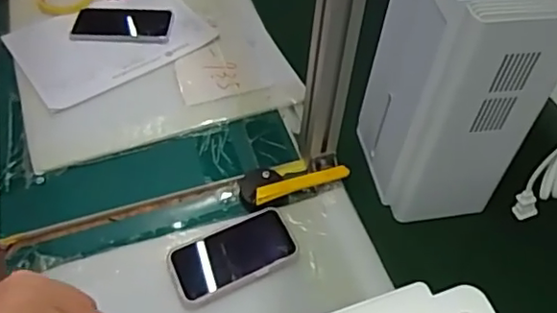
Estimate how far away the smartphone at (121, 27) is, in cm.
100.1
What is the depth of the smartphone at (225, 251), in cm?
71.3
